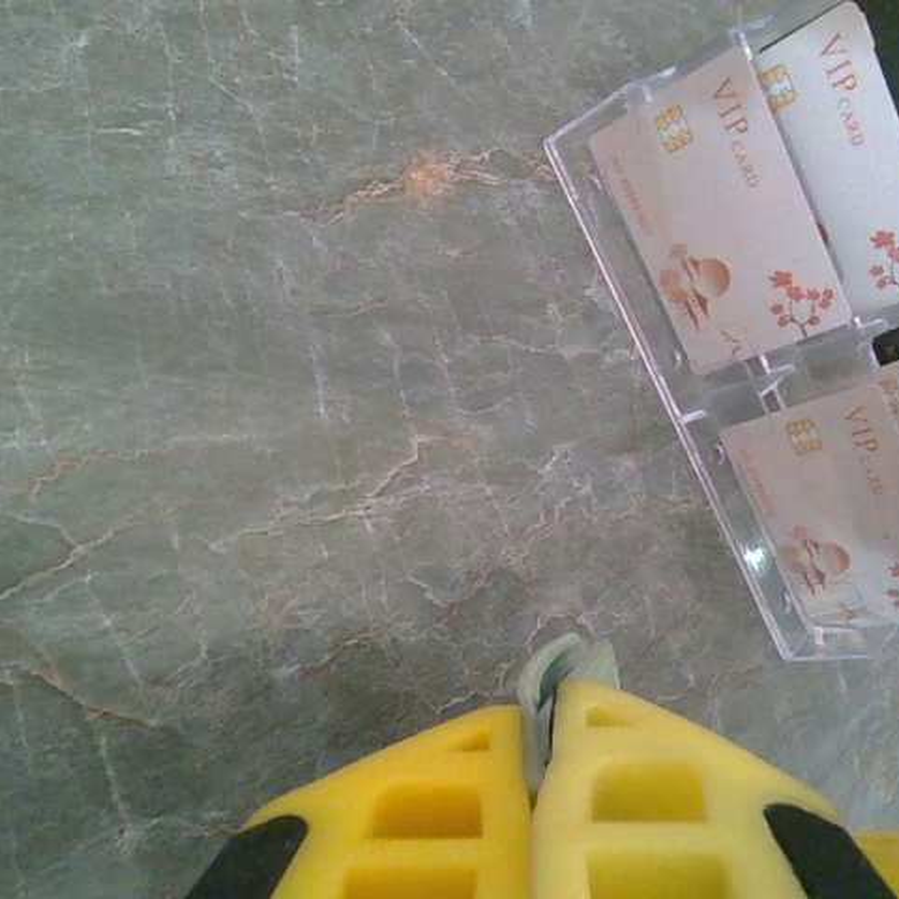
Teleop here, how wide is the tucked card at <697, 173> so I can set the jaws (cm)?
Just about 5.2 cm.
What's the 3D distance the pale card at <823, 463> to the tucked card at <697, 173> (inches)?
It comes to 4.0 in.
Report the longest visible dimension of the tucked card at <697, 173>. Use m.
Roughly 0.085 m.
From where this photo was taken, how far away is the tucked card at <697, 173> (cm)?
That's 22.3 cm.
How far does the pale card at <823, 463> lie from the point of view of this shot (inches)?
9.5 in or so.
